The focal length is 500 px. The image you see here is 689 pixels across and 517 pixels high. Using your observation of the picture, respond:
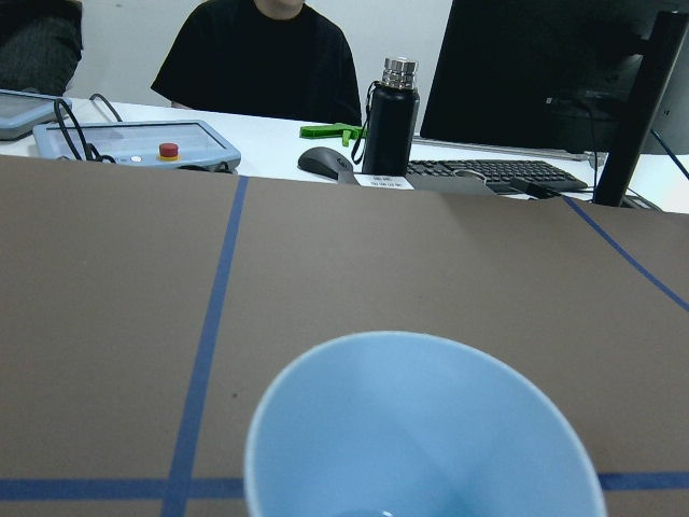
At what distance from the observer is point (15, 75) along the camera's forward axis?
113.8 centimetres

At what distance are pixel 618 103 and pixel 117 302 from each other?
726mm

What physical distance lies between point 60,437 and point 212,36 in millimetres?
1282

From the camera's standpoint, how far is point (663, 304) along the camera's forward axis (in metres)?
0.433

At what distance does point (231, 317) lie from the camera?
13.28 inches

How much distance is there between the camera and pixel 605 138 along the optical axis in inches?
29.40

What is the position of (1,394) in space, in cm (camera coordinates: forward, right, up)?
(25.6, -17.8, -7.2)

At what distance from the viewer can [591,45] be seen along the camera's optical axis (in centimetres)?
67.6

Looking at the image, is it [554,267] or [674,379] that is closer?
[674,379]

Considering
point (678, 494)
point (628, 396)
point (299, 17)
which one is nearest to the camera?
point (678, 494)

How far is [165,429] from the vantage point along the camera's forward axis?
25.1 cm

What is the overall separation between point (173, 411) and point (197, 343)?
0.183ft

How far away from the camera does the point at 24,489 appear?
0.702ft

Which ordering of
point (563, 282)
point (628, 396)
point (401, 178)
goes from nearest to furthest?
point (628, 396) < point (563, 282) < point (401, 178)

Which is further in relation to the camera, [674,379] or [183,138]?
[183,138]

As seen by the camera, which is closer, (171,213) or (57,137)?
(171,213)

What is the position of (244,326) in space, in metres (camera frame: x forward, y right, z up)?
(0.331, -0.067, -0.047)

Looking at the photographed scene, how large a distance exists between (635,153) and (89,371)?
27.77 inches

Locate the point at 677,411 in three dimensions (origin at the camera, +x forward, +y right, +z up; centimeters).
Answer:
(31.3, 21.1, -9.8)

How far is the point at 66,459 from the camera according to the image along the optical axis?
22.9cm

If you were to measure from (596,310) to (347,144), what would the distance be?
2.469 ft

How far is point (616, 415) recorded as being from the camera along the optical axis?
303mm

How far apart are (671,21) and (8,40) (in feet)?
4.697
